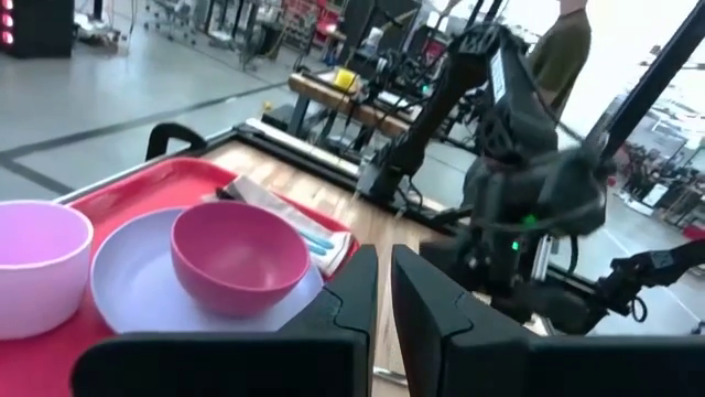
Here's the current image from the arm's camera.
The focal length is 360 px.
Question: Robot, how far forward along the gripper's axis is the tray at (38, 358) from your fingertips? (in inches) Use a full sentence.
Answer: Along the tool axis, the tray at (38, 358) sits beyond the tool tip by 5.4in.

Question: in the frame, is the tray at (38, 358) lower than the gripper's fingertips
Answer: Yes.

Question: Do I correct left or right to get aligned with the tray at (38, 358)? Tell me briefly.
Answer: The tray at (38, 358) lies to the gripper's left.

